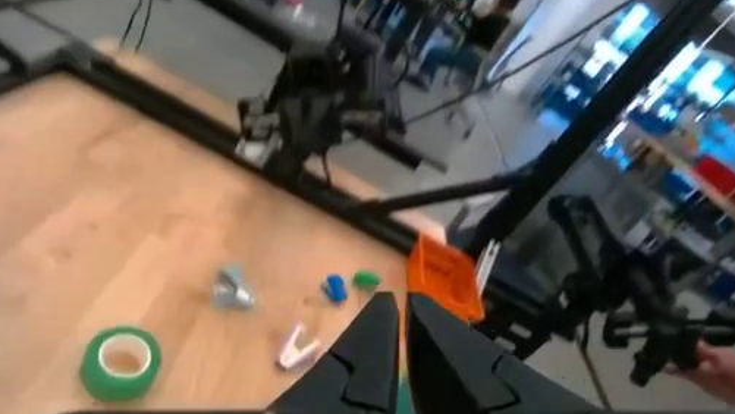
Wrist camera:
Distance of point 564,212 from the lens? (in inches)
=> 43.6
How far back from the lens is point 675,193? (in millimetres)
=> 3911
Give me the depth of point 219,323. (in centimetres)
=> 51.0
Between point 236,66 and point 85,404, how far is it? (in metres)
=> 3.221
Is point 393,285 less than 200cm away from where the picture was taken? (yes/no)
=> yes
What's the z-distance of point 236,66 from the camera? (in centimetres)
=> 331.2
